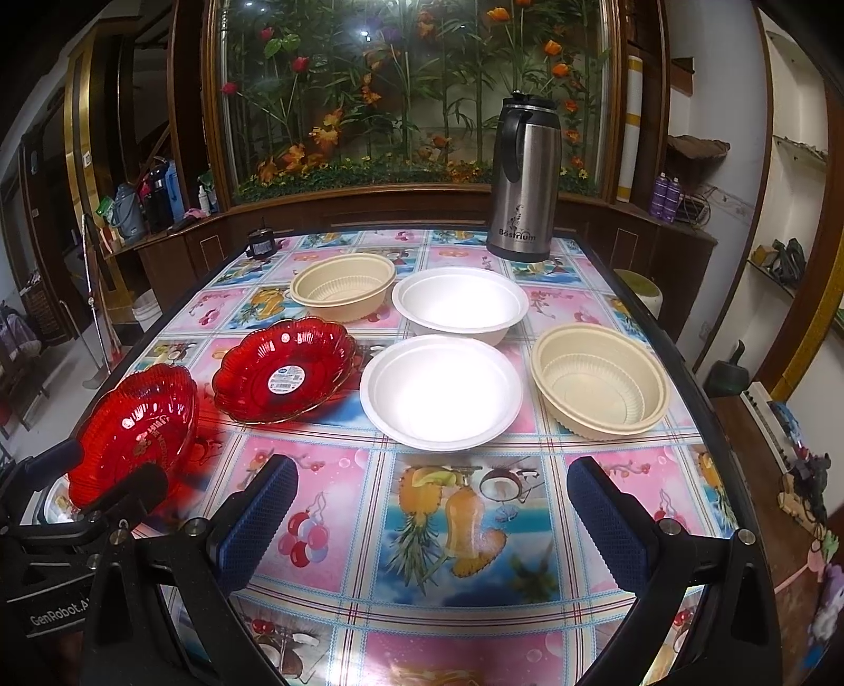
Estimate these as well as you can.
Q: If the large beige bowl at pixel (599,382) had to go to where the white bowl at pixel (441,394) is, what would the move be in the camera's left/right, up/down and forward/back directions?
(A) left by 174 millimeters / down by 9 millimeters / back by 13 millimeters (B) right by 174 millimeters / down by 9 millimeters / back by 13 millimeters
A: (A)
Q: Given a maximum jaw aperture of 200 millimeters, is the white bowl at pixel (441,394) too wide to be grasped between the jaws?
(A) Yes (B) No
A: (B)
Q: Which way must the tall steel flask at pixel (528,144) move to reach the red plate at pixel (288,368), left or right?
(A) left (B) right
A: (A)
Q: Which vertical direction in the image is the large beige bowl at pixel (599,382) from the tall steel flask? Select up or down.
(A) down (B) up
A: (A)
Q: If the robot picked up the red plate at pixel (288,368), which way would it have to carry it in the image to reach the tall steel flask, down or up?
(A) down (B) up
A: (B)
